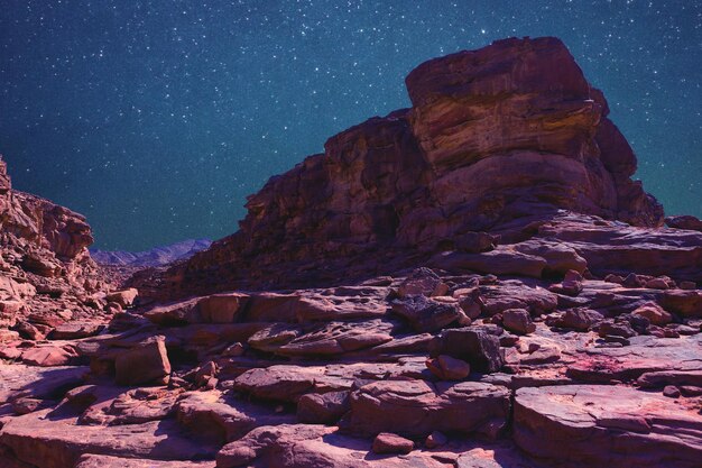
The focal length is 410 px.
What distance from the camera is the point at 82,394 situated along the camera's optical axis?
31.1 ft

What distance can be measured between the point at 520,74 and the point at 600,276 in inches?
616

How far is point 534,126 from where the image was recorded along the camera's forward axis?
24.0 metres

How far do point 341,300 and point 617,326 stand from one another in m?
6.43

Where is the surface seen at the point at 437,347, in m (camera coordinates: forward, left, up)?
(7.25, -1.52, -1.98)

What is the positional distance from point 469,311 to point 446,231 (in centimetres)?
1440

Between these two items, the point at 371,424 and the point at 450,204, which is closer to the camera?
the point at 371,424

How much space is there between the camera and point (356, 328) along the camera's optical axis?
31.7ft

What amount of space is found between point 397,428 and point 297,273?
2418cm

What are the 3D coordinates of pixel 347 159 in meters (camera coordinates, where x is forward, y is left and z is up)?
(36.78, 0.35, 6.57)

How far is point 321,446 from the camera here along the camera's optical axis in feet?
18.5

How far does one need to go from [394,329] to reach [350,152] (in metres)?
29.0

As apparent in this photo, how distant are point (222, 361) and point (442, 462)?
662 centimetres

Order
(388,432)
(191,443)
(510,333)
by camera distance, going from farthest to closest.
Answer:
(510,333) > (191,443) > (388,432)

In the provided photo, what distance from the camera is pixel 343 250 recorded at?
32656 millimetres

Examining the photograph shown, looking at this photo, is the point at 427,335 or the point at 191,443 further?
the point at 427,335

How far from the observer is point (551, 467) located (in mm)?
4762

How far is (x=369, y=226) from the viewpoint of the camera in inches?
1321

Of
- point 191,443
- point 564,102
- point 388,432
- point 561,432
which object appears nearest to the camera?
point 561,432

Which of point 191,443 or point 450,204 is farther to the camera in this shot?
point 450,204

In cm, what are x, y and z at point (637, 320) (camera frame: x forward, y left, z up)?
(879, -608, -183)

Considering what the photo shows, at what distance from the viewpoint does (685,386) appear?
219 inches

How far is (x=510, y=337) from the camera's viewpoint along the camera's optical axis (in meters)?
8.10
